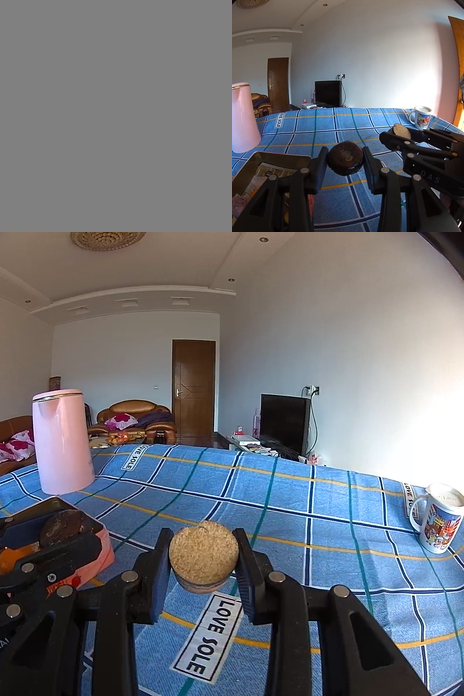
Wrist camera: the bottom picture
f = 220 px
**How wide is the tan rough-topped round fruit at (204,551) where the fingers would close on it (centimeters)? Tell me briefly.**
Edge to edge, the tan rough-topped round fruit at (204,551) spans 3.3 centimeters.

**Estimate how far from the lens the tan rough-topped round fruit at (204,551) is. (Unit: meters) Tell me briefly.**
The tan rough-topped round fruit at (204,551) has a depth from the camera of 0.098 meters.

